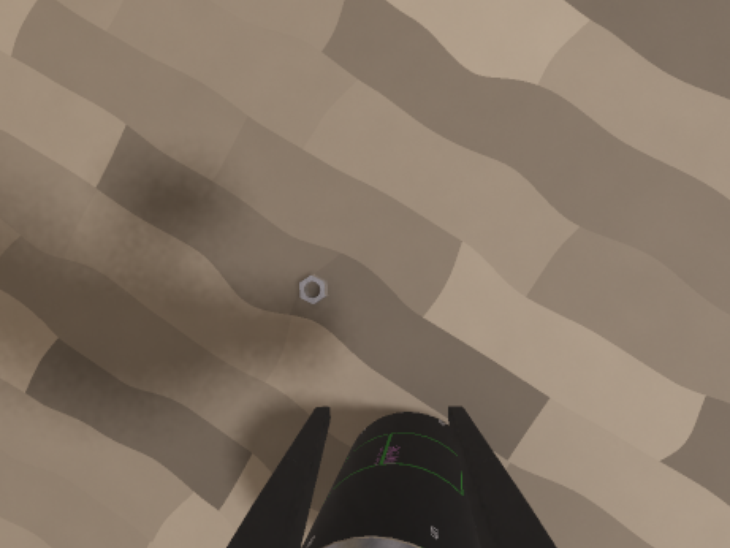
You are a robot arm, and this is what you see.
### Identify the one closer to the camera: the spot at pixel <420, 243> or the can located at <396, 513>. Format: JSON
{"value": "can located at <396, 513>"}

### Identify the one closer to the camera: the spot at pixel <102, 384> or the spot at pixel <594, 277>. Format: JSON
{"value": "spot at pixel <594, 277>"}

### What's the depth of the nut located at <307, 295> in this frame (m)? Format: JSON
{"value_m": 0.266}

